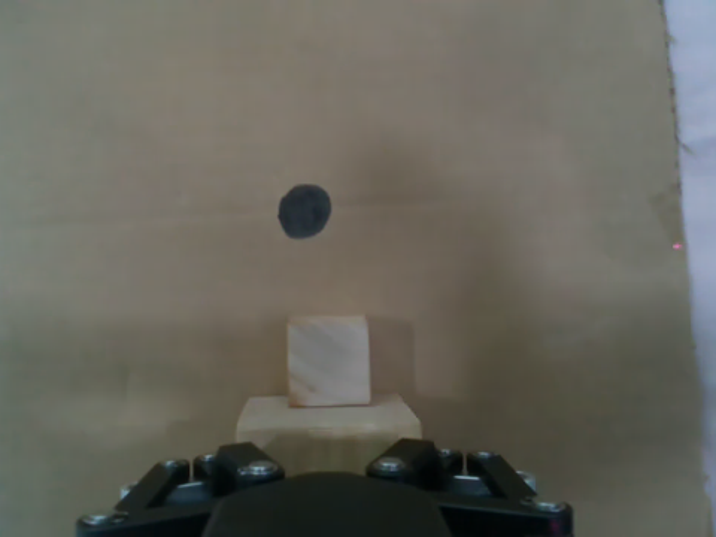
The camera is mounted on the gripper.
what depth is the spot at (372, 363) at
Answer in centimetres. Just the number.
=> 27.6
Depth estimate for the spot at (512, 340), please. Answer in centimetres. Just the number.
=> 27.9
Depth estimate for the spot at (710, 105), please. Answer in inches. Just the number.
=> 11.3
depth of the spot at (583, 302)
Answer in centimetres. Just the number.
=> 28.1
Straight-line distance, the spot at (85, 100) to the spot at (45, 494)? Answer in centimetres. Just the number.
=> 16.1
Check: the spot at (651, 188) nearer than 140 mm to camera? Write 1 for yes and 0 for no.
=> 0
